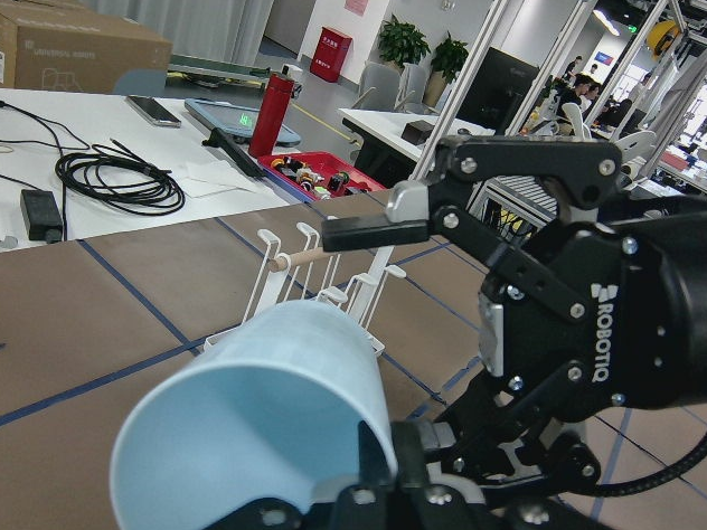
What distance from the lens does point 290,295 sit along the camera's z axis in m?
0.772

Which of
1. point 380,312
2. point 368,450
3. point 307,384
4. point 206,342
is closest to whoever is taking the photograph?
point 368,450

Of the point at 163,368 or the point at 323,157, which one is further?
the point at 323,157

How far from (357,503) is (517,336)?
0.336 ft

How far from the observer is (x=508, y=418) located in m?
0.196

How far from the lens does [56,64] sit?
8.295 ft

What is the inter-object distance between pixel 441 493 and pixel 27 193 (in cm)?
90.3

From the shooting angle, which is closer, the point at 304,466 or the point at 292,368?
the point at 292,368

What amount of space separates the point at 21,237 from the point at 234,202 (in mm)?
439

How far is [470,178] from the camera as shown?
0.172 metres

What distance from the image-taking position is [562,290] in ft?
0.599

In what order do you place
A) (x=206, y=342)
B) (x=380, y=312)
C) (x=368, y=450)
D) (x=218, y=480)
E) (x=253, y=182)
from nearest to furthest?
(x=368, y=450) < (x=218, y=480) < (x=206, y=342) < (x=380, y=312) < (x=253, y=182)

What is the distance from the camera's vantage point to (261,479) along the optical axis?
19.0cm

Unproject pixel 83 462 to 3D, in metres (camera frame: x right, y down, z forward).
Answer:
(-0.237, 0.173, 0.454)

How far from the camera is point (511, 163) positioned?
17.2 centimetres

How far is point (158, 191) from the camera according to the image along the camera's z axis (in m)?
1.026

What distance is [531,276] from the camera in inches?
7.09

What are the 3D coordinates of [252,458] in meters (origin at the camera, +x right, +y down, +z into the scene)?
(-0.038, 0.072, 0.193)

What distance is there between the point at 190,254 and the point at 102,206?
0.882 feet

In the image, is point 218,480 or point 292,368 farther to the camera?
point 218,480

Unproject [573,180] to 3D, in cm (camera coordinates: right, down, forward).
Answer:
(7.5, -2.9, 17.7)

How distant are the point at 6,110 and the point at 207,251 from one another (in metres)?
0.645

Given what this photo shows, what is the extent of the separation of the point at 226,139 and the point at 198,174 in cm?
19.1
